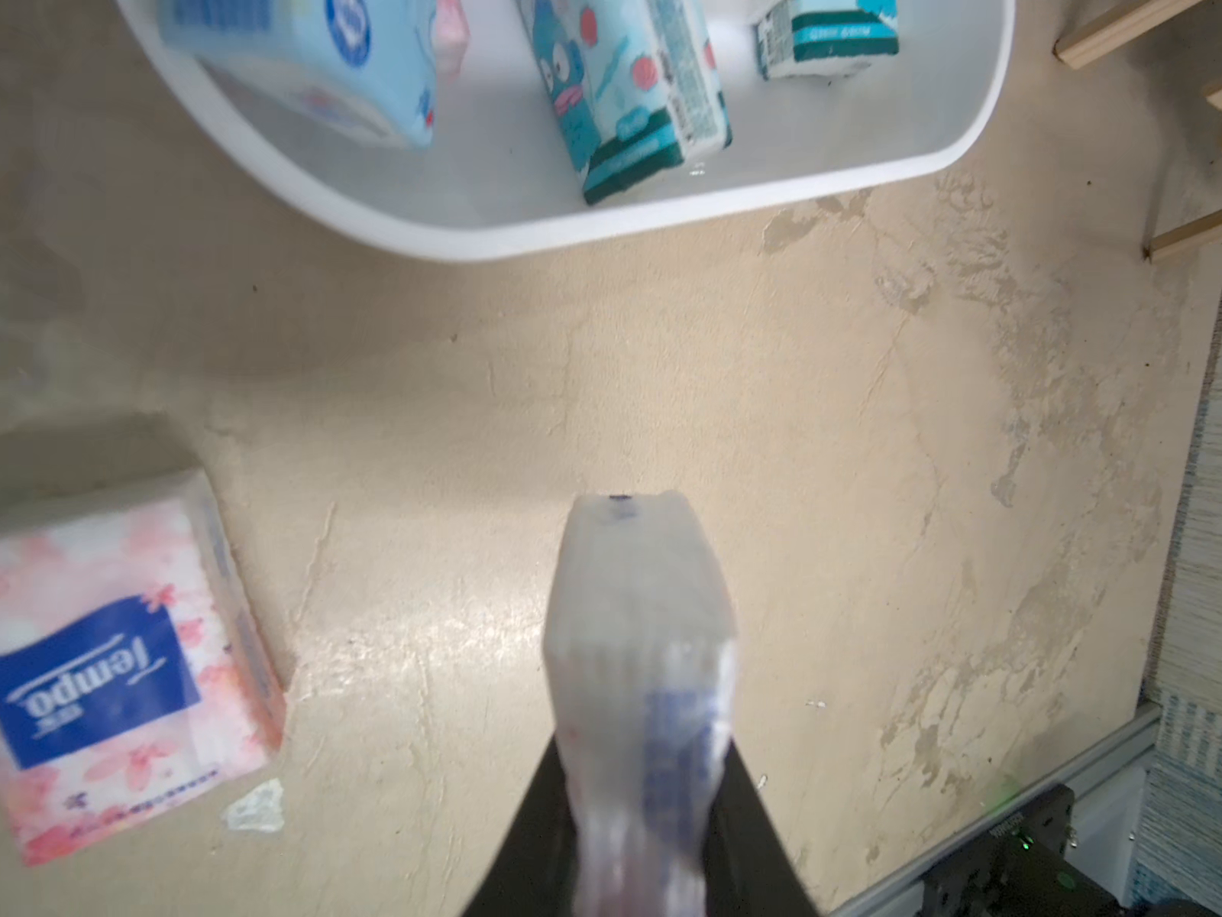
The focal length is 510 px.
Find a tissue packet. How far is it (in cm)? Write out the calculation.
Pixel: (111, 689)
Endpoints: (44, 504), (154, 816)
Span in pixels = √((154 - 44)² + (816 - 504)²) = 331 px
Real span ≈ 7.4 cm
Depth = focal length · real span / span in pixels = 510 · 7.4 / 331 = 11.4 cm
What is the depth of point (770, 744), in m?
0.270
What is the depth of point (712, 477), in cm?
22.5
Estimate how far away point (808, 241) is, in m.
0.230
